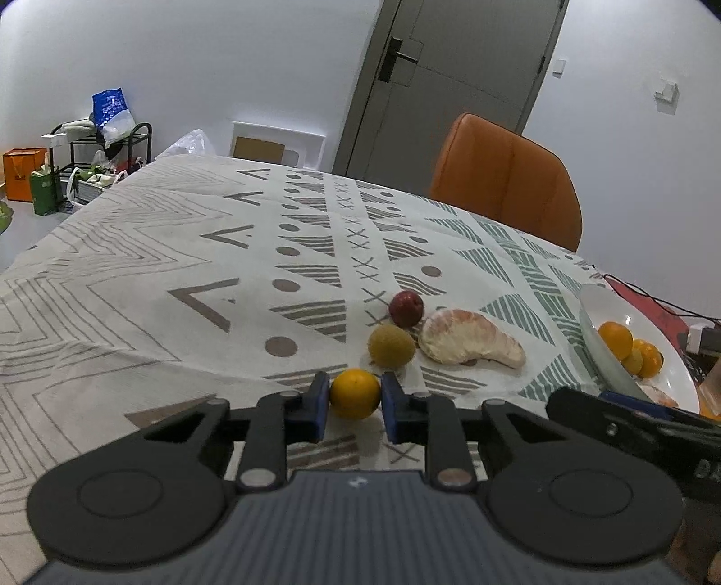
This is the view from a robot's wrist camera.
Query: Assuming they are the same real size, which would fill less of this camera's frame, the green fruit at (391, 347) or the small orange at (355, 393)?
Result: the green fruit
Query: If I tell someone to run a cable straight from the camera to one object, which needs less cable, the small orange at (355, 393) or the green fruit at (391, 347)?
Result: the small orange
